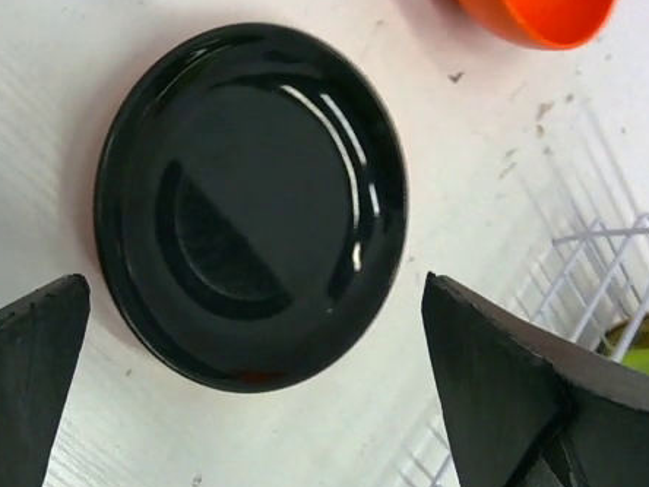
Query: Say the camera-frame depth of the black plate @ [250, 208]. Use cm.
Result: 24.2 cm
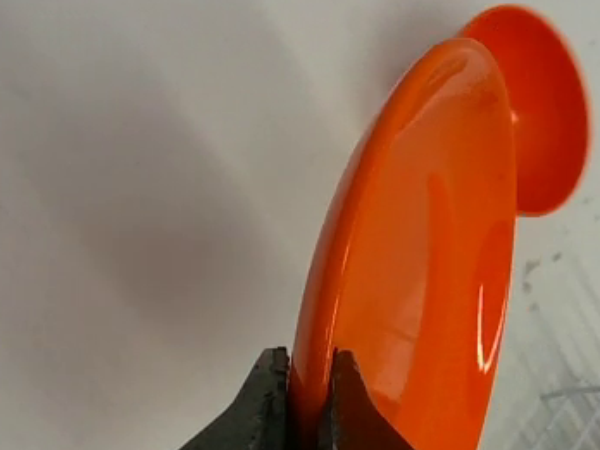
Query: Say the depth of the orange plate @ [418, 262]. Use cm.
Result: 20.2 cm
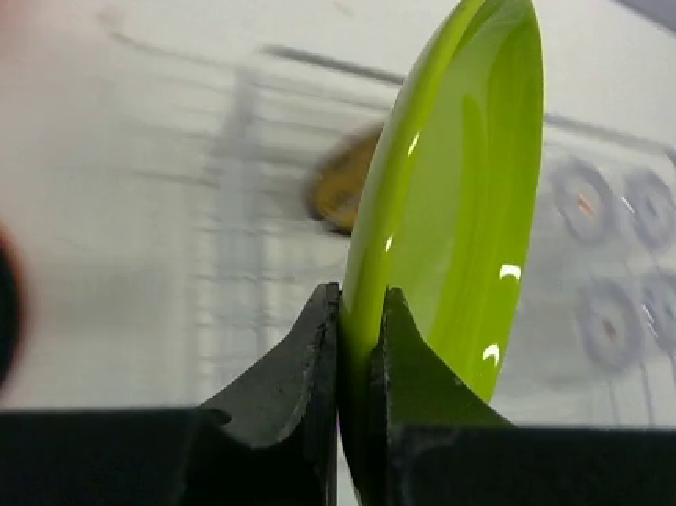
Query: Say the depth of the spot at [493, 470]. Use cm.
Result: 3.6 cm
